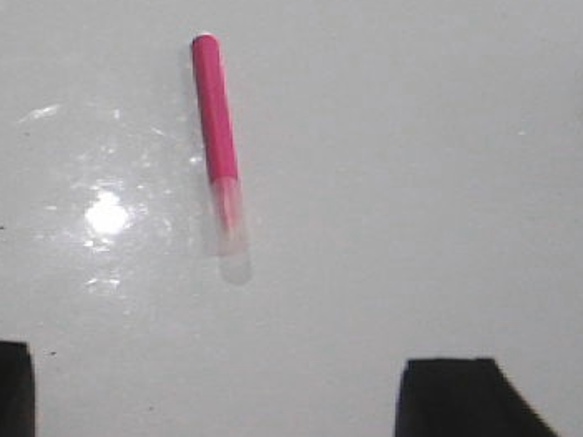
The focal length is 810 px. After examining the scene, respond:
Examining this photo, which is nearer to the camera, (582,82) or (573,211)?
(573,211)

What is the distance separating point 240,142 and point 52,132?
0.099 metres

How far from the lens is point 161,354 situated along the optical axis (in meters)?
0.363

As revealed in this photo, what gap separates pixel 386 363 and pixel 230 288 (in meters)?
0.079

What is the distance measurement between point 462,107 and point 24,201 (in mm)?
236

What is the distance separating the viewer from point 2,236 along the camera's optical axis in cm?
38.6

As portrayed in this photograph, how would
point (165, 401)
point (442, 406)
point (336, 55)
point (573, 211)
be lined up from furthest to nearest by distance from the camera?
point (336, 55) > point (573, 211) > point (165, 401) > point (442, 406)

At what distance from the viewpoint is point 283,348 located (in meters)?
0.370

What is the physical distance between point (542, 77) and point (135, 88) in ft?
0.735

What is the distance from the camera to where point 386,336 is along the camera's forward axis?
378mm

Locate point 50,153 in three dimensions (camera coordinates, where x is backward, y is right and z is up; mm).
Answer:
(-412, -124, 33)

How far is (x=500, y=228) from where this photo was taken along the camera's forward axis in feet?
1.353

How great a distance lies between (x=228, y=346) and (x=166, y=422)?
4.4 cm

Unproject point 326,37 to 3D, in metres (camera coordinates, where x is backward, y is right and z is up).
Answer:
(-0.466, 0.020, 0.103)

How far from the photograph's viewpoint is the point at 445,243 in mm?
406

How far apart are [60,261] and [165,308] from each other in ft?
0.184

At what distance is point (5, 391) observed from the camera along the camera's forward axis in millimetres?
99

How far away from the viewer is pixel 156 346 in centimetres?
36.5

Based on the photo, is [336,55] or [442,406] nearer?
[442,406]

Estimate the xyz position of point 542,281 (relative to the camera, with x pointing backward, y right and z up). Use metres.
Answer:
(-0.400, 0.119, -0.030)

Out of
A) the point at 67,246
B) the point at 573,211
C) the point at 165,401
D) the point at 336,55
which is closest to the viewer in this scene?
the point at 165,401

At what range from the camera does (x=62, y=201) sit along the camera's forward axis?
39.8 centimetres

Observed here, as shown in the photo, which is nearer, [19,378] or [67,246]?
[19,378]
